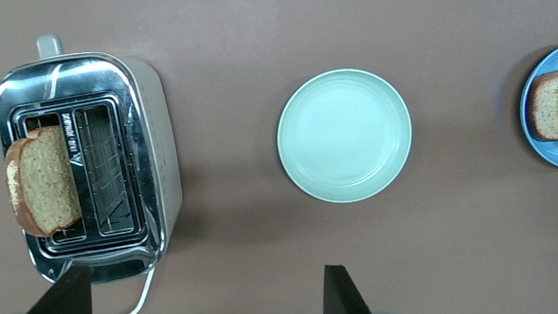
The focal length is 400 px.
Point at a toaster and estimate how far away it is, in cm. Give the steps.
Pixel: (105, 103)
Edges: (69, 54), (116, 278)
Span in the image = sqrt((116 - 69)^2 + (278 - 54)^2) = 229 px
Real span: about 24.5 cm
Distance = focal length * real span / span in the image = 400 * 24.5 / 229 = 42.8 cm
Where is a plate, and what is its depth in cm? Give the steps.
Pixel: (345, 127)
Edges: (277, 135), (411, 135)
Span in the image = 411 - 277 = 134 px
Real span: about 19.8 cm
Distance = focal length * real span / span in the image = 400 * 19.8 / 134 = 59.1 cm
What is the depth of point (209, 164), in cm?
60.4
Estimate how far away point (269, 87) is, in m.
0.590
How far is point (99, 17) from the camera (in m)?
0.572
